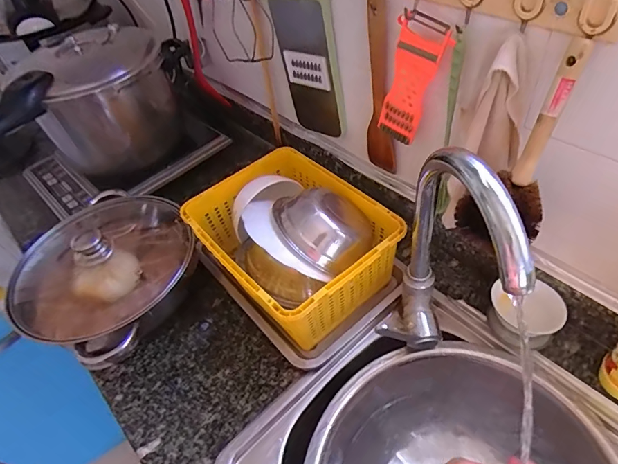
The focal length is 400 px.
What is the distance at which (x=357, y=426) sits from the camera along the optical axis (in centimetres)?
53.7

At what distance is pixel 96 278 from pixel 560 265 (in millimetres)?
646

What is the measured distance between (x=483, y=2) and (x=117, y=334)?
1.878ft

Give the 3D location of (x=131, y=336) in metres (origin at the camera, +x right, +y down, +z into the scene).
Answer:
(-0.226, 0.135, 0.535)

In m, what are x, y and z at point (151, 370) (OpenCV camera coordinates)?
(-0.220, 0.196, 0.586)

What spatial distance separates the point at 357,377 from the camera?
0.524 m

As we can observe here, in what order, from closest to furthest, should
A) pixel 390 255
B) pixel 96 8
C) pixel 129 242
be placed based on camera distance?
pixel 390 255 → pixel 129 242 → pixel 96 8

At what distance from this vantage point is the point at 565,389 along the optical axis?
1.533 feet

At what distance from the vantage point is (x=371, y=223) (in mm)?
594

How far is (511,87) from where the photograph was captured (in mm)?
396

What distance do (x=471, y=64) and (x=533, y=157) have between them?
132 millimetres

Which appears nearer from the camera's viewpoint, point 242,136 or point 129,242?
point 129,242

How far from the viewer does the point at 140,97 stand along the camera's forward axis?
2.558ft

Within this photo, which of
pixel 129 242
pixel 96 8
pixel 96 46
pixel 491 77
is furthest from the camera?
pixel 96 8

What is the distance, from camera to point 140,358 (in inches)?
23.65

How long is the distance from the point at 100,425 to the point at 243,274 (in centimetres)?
80.8

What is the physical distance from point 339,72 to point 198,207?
0.994 feet

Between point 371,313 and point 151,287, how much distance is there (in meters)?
0.312

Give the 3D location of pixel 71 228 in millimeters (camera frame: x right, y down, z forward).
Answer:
(-400, -6, 714)

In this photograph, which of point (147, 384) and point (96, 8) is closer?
point (147, 384)

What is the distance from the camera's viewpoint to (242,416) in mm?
524

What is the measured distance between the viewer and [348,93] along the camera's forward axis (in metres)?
0.647

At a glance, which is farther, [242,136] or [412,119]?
[242,136]
